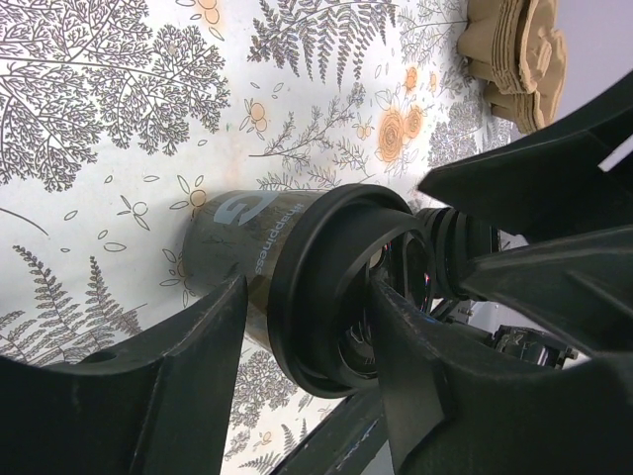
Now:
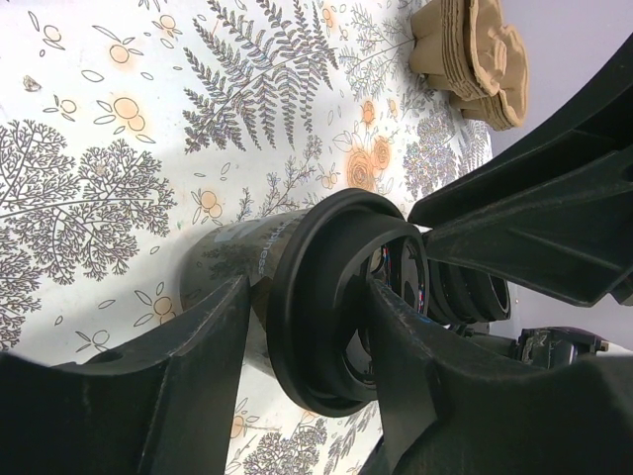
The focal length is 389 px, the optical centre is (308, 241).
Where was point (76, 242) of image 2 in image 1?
[138, 111]
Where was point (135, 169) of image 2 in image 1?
[201, 60]
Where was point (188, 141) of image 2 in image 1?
[252, 49]
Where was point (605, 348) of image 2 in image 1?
[574, 356]
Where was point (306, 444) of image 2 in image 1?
hidden
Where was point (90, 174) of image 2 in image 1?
[162, 50]
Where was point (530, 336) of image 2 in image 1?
[506, 333]
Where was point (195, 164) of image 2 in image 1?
[253, 74]
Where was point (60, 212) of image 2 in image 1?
[130, 77]
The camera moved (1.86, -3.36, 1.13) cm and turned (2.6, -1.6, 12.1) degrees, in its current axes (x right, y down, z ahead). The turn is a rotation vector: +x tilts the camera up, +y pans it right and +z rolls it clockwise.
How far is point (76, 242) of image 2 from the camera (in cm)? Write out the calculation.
Match in image 1: (138, 111)
Lens distortion: small
Corrected for the turn = (138, 111) rotated by (-2.6, 1.6, -12.1) degrees = (132, 168)
Parallax in y = 168 - 242 = -74 px
Pixels from centre = 168 - 241 = -73 px
Depth = (focal length * move down - pixels from centre * move ahead) / parallax = (389 * (-3.36) - (-73) * 1.13) / (-74) = (-1307.04 - (-82.49)) / (-74) = -1224.55 / (-74) = 16.5 cm
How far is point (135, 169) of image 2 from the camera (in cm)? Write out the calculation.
Match in image 1: (201, 60)
Lens distortion: small
Corrected for the turn = (201, 60) rotated by (-2.6, 1.6, -12.1) degrees = (182, 107)
Parallax in y = 107 - 169 = -62 px
Pixels from centre = 107 - 241 = -134 px
Depth = (focal length * move down - pixels from centre * move ahead) / parallax = (389 * (-3.36) - (-134) * 1.13) / (-62) = (-1307.04 - (-151.42)) / (-62) = -1155.62 / (-62) = 18.6 cm
